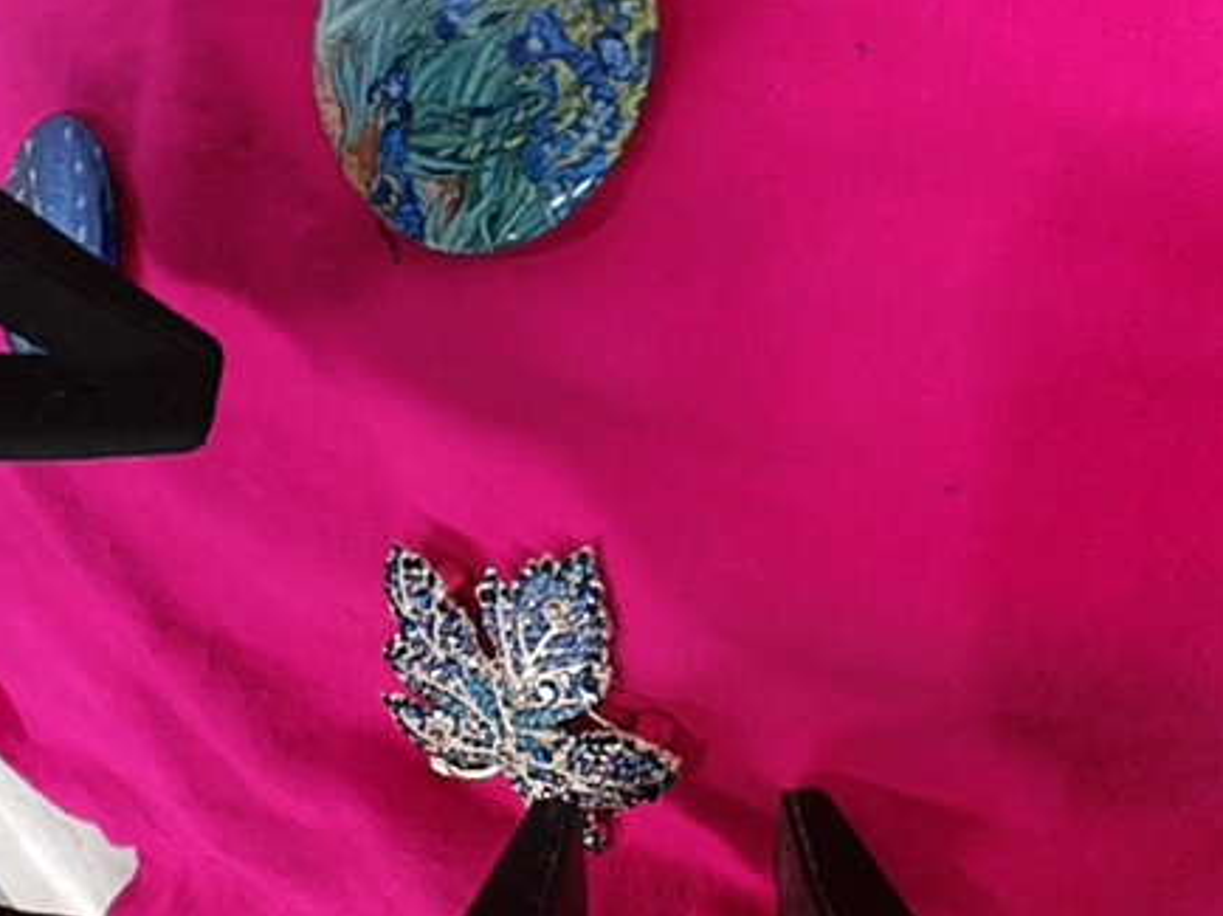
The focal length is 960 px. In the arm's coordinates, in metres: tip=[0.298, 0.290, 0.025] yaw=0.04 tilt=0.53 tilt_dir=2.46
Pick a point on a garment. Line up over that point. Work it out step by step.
Garment: pixel (1029, 376)
Going straight down, the gripper lands at: (680, 812)
Offset right in the image: about 0.033 m
Offset up in the image: about 0.050 m
Image right, in the arm's axes = (cos(yaw), sin(yaw)) = (cos(0.04), sin(0.04)) = (0.999, 0.040)
Image up, in the arm's axes = (-sin(yaw), cos(yaw)) = (-0.040, 0.999)
Move = offset right * image right + offset up * image up = 0.033 * (0.999, 0.040) + 0.050 * (-0.040, 0.999) = (0.031, 0.051) m
Target = tip + move = (0.298, 0.290) + (0.031, 0.051) = (0.329, 0.341) m
Length of the move = sqrt(0.031^2 + 0.051^2) = 0.060 m
Lined up to begin with (within 0.02 m)? 0.060 >= 0.02, so no
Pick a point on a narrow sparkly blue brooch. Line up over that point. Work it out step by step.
Narrow sparkly blue brooch: pixel (503, 697)
Going straight down, the gripper lands at: (680, 812)
Offset right in the image: about -0.022 m
Offset up in the image: about 0.012 m
Image right, in the arm's axes = (cos(yaw), sin(yaw)) = (cos(0.04), sin(0.04)) = (0.999, 0.040)
Image up, in the arm's axes = (-sin(yaw), cos(yaw)) = (-0.040, 0.999)
Move = offset right * image right + offset up * image up = -0.022 * (0.999, 0.040) + 0.012 * (-0.040, 0.999) = (-0.022, 0.011) m
Target = tip + move = (0.298, 0.290) + (-0.022, 0.011) = (0.276, 0.301) m
Length of the move = sqrt((-0.022)^2 + 0.011^2) = 0.025 m
Lined up to begin with (within 0.02 m)? 0.025 >= 0.02, so no
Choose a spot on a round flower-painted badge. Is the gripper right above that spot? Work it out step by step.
Round flower-painted badge: pixel (486, 43)
Going straight down, the gripper lands at: (680, 812)
Offset right in the image: about -0.016 m
Offset up in the image: about 0.082 m
Image right, in the arm's axes = (cos(yaw), sin(yaw)) = (cos(0.04), sin(0.04)) = (0.999, 0.040)
Image up, in the arm's axes = (-sin(yaw), cos(yaw)) = (-0.040, 0.999)
Move = offset right * image right + offset up * image up = -0.016 * (0.999, 0.040) + 0.082 * (-0.040, 0.999) = (-0.019, 0.081) m
Target = tip + move = (0.298, 0.290) + (-0.019, 0.081) = (0.279, 0.371) m
Length of the move = sqrt((-0.019)^2 + 0.081^2) = 0.083 m
Lined up (within 0.02 m)? 0.083 >= 0.02, so no
